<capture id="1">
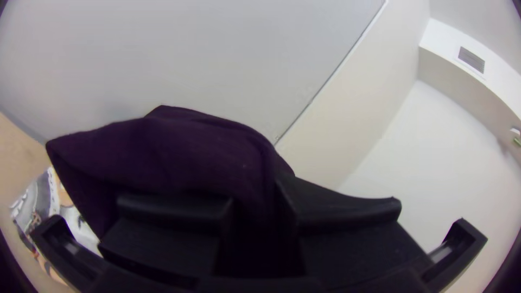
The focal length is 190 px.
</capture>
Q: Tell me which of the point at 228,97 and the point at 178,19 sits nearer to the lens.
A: point at 178,19
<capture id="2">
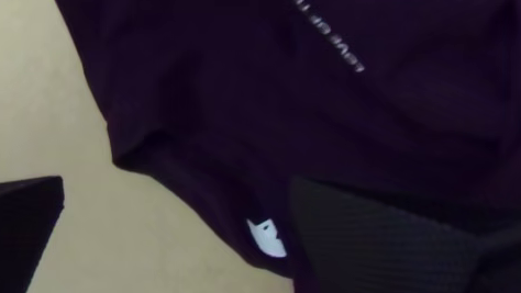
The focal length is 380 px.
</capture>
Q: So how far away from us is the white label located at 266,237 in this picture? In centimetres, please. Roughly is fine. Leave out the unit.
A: 23
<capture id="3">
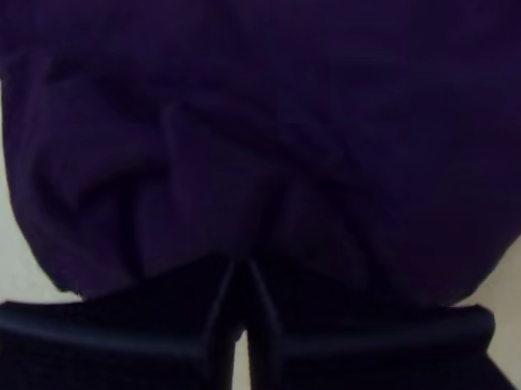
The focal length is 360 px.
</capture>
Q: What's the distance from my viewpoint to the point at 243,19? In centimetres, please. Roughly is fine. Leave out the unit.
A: 13
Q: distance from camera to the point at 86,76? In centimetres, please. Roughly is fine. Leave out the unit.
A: 14
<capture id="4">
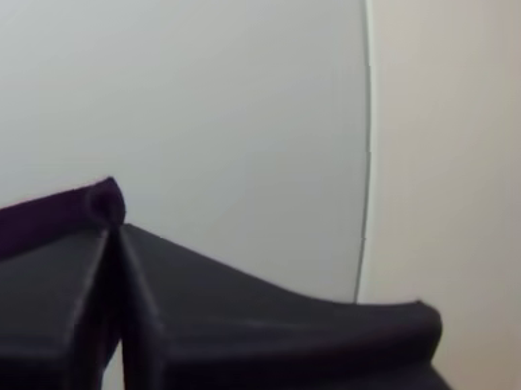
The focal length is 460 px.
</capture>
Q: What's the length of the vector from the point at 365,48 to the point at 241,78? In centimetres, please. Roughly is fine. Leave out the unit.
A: 27
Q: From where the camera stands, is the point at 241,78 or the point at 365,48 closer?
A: point at 241,78
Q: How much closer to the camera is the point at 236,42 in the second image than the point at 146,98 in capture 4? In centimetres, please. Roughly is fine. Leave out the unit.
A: 34
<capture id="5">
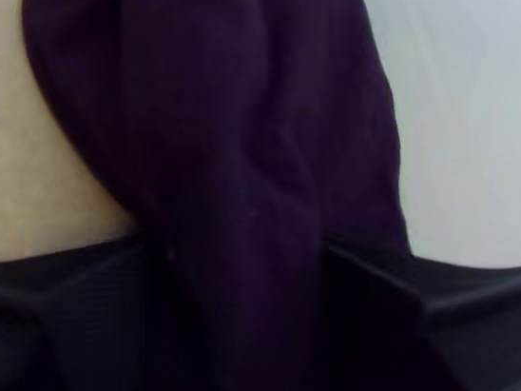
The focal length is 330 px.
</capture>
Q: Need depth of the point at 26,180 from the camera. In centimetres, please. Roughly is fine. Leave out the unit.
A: 7
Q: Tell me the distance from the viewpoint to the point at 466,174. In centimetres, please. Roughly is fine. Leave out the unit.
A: 35
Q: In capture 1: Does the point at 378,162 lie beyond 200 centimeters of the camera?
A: Nope.
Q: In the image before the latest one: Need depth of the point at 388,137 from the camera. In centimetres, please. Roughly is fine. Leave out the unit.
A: 81
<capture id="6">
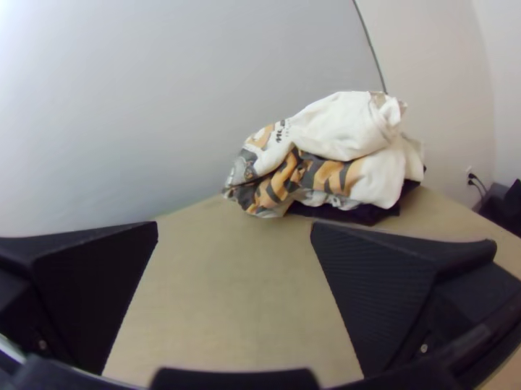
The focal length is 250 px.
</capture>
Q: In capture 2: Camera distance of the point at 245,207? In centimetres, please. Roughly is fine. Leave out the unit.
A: 23
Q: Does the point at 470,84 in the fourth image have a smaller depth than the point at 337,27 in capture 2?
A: Nope.
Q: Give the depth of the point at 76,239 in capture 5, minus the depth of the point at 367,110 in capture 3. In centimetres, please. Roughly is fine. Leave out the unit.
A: -4
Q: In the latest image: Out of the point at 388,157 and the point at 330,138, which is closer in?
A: point at 388,157
